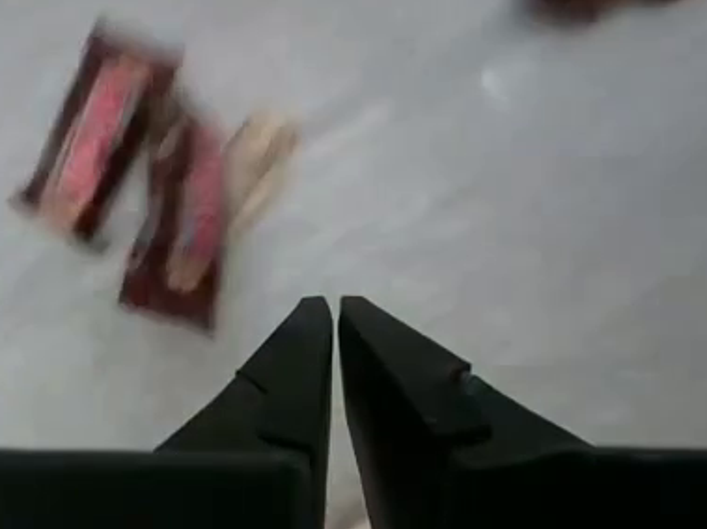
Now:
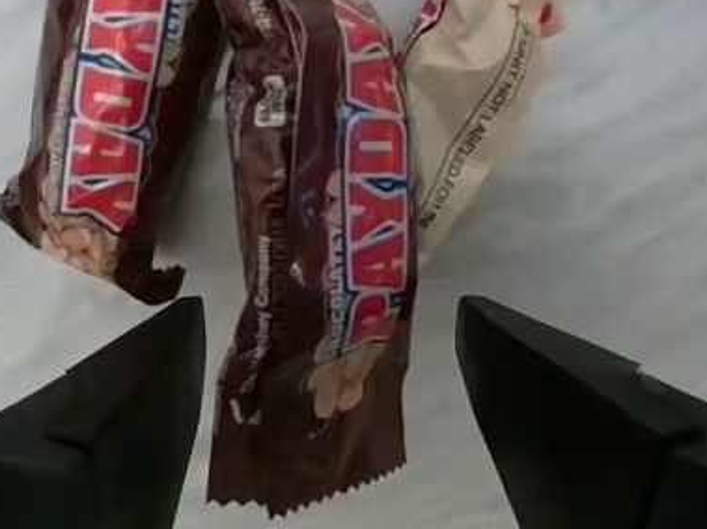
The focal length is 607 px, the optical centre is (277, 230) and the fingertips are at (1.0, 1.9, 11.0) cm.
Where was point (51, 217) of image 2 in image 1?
[47, 198]
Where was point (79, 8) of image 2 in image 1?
[82, 101]
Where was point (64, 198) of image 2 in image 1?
[57, 189]
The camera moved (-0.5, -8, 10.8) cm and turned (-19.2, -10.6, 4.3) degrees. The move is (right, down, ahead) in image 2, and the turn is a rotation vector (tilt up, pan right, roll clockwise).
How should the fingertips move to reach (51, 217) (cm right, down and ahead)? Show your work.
Match in image 1: (47, 198)
Lens distortion: small
Corrected for the turn = (47, 198) rotated by (19.2, 10.6, -4.3) degrees = (148, 4)
Shift in y = 4 - 217 = -213 px
Pixels from centre = 4 - 230 = -226 px
Depth = (focal length × move down - pixels from centre × move ahead) / shift = (607 × (-8) - (-226) × 10.8) / (-213) = (-4856 - (-2440.8)) / (-213) = -2415.2 / (-213) = 11.3 cm
Right of the camera = (x - centre x) × depth / focal length = (51 - 277) × 11.3 / 607 = -4.2 cm
Down from the camera = (y - centre y) × depth / focal length = (217 - 230) × 11.3 / 607 = -0.2 cm
Offset = (right, down, depth) - fingertips = (-4.2, -0.2, 11.3) - (1.0, 1.9, 11.0) = (-5.2, -2.1, 0.3) cm
Between the fingers? no
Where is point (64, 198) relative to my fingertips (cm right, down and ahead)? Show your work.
Match in image 1: (57, 189)
Lens distortion: small
Corrected for the turn = (57, 189) rotated by (19.2, 10.6, -4.3) degrees = (156, -7)
Shift in y = -7 - 198 = -205 px
Pixels from centre = -7 - 230 = -237 px
Depth = (focal length × move down - pixels from centre × move ahead) / shift = (607 × (-8) - (-237) × 10.8) / (-205) = (-4856 - (-2559.6)) / (-205) = -2296.4 / (-205) = 11.2 cm
Right of the camera = (x - centre x) × depth / focal length = (64 - 277) × 11.2 / 607 = -3.9 cm
Down from the camera = (y - centre y) × depth / focal length = (198 - 230) × 11.2 / 607 = -0.6 cm
Offset = (right, down, depth) - fingertips = (-3.9, -0.6, 11.2) - (1.0, 1.9, 11.0) = (-4.9, -2.5, 0.2) cm
Between the fingers? no
